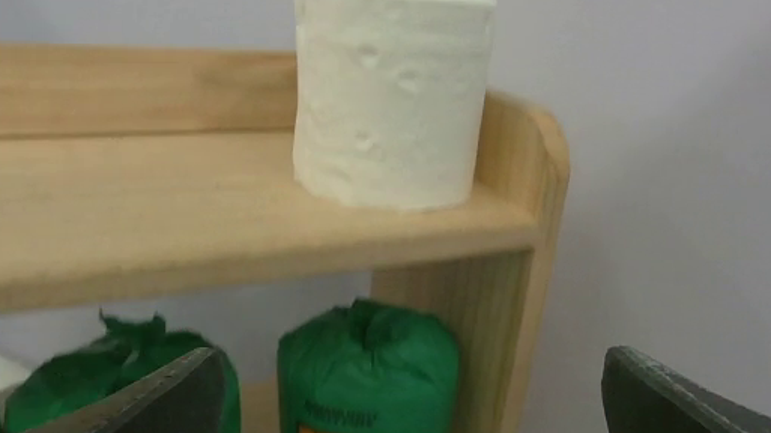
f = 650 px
**Question:** How far away along the pointing direction is the white paper towel roll seen at (393, 36) from the gripper fingertips? Measure in cm. A rough figure will do.
**Answer:** 19 centimetres

**Question:** Which direction, left or right, aligns the end effector with the white paper towel roll seen at (393, 36)?
**Answer:** Left

